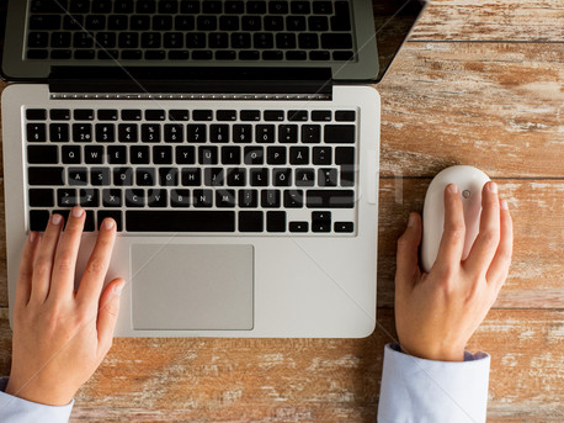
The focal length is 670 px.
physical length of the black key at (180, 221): 3.4 inches
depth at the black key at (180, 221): 21.3 inches
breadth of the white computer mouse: 1.9 inches
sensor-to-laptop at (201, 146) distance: 21.2 inches
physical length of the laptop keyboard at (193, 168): 10.4 inches
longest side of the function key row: 10.4 inches
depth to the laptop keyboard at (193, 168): 21.2 inches
